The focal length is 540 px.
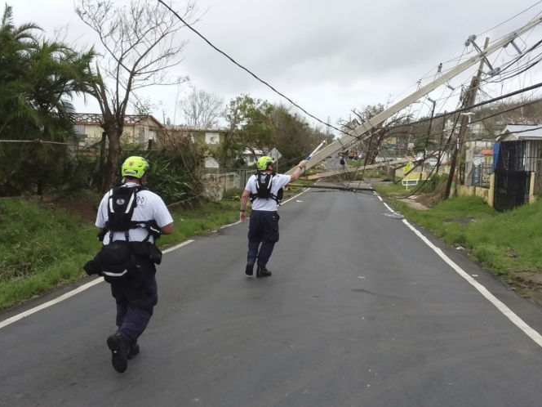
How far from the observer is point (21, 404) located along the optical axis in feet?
12.5

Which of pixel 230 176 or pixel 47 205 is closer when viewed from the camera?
pixel 47 205

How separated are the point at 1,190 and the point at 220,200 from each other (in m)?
14.8

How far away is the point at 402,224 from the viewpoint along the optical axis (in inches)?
724

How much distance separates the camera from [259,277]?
8.21m

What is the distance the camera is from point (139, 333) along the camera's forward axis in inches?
178

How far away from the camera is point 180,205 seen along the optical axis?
18.9 m

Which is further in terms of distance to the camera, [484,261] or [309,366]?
[484,261]

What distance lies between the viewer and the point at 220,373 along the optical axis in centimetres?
437

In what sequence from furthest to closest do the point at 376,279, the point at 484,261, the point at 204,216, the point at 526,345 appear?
1. the point at 204,216
2. the point at 484,261
3. the point at 376,279
4. the point at 526,345

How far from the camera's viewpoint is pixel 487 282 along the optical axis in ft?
27.5

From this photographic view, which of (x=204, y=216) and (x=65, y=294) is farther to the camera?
(x=204, y=216)

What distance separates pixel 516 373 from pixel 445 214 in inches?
707

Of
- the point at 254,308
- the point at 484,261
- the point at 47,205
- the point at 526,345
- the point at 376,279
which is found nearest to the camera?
the point at 526,345

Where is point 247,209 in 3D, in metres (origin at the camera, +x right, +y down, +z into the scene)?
(-0.98, 0.26, 22.67)

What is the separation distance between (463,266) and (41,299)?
7103mm

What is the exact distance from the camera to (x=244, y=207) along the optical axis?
8.34m

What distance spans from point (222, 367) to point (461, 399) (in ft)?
6.20

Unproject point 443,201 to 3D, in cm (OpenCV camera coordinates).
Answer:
(861, -10, 2682)

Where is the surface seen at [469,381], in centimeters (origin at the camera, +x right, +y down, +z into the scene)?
(156, 139, 421)

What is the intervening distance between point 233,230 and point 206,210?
201 inches

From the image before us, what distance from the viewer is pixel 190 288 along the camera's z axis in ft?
24.6

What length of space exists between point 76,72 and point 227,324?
27.9ft
